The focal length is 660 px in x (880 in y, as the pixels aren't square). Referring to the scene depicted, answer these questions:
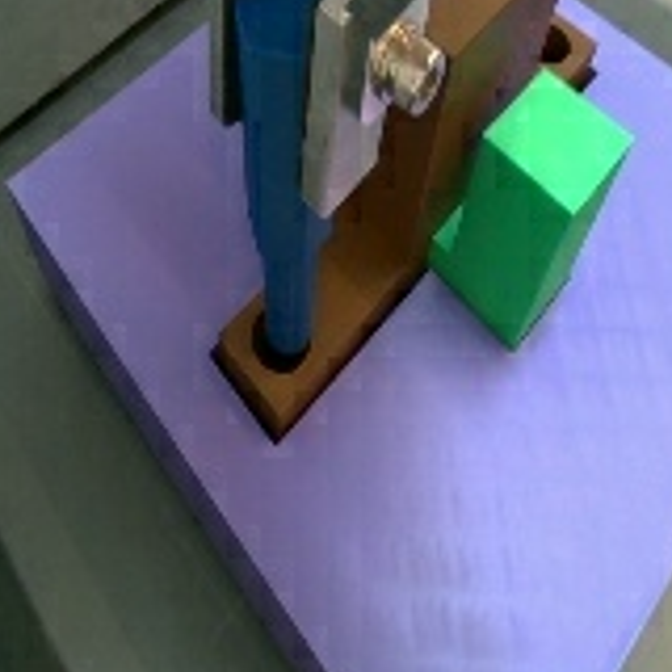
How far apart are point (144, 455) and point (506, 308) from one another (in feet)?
0.47

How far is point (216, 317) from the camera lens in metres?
0.22

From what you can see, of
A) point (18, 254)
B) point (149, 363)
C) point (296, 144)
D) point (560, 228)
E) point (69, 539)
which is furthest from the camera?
point (18, 254)

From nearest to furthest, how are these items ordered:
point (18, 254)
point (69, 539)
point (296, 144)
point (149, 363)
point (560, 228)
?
point (296, 144) < point (560, 228) < point (149, 363) < point (69, 539) < point (18, 254)

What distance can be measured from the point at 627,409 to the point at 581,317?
2.7cm

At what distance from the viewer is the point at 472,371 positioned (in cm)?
22.4

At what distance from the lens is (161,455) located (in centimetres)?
24.2

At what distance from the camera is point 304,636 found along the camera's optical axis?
189 mm

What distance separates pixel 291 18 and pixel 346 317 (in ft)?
0.34

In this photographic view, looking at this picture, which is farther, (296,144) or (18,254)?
(18,254)

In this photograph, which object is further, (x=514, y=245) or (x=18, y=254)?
(x=18, y=254)

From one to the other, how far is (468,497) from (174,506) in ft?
0.36

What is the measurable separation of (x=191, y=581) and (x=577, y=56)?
0.703ft

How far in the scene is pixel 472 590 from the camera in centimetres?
19.7

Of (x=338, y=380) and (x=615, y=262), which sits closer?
(x=338, y=380)

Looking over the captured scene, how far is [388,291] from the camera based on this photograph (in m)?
0.22

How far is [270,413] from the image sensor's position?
8.16 inches

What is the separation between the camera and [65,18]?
0.32 meters

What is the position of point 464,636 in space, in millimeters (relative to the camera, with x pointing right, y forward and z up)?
(34, 192, -62)

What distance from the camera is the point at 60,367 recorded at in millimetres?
270

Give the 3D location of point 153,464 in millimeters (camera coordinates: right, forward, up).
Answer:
(-72, 257, -38)

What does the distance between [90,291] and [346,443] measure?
0.320 ft

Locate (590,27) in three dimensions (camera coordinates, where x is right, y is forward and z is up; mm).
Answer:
(109, 292, 100)
